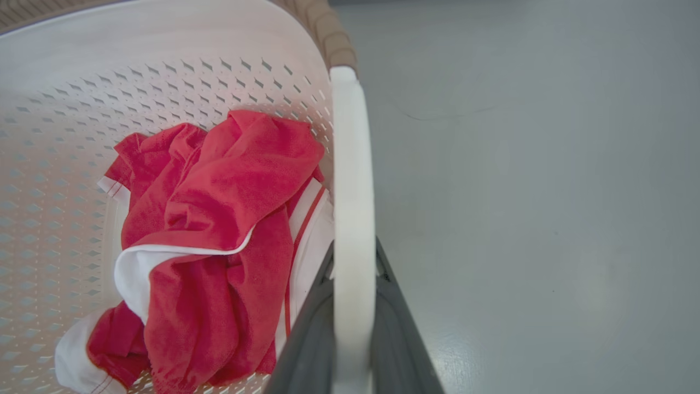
- From the camera's viewpoint, is the spot at (103, 183) closer in than the spot at (577, 319)?
[A] Yes
[B] No
- [B]
- Can you measure the spot at (213, 71) to the spot at (302, 185)?
[A] 10.1 cm
[B] 5.3 cm
[C] 19.2 cm
- [A]
- How far is the spot at (229, 235) from me, looking through this camera?
[A] 3.6 cm
[B] 16.0 cm
[C] 7.6 cm
- [B]
- At what distance from the camera does the spot at (603, 247) appear?
[A] 21.4 cm
[B] 9.8 cm
[C] 4.5 cm
- [A]
- Say the depth of the spot at (458, 233).
[A] 62.3 cm
[B] 38.1 cm
[C] 23.4 cm
- [C]
- i need the depth for the spot at (213, 71)
[A] 8.8 cm
[B] 2.0 cm
[C] 4.2 cm
[D] 18.5 cm
- [D]
- How far back from the lens is the spot at (302, 185)?
[A] 18.4 cm
[B] 9.0 cm
- [A]
